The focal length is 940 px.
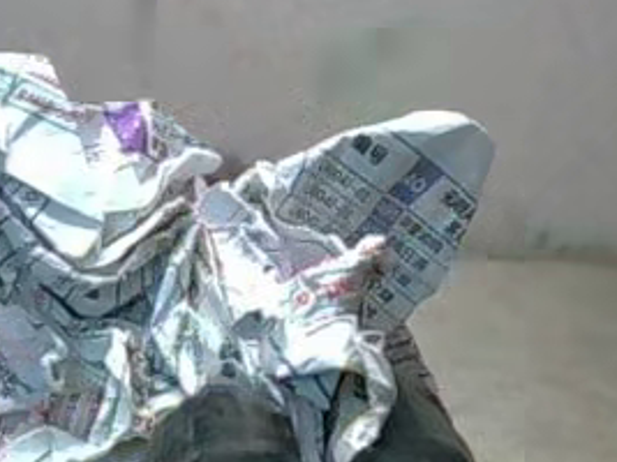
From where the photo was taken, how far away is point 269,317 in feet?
0.309

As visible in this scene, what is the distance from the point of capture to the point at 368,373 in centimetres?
8.1

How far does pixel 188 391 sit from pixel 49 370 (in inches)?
1.20

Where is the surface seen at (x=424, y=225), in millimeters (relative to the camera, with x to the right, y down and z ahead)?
(13, 0, 113)

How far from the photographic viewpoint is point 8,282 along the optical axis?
0.409 ft

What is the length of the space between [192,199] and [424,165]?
32 millimetres

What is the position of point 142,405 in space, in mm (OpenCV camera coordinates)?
(-20, 21, 110)

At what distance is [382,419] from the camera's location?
78 millimetres

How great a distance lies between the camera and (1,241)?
4.88 inches

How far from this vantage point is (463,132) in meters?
0.106

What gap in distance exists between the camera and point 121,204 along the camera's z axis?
0.405 feet

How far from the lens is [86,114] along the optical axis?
0.132m

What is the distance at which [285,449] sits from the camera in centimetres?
7.3

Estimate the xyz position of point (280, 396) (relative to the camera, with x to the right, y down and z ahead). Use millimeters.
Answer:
(-3, 15, 84)
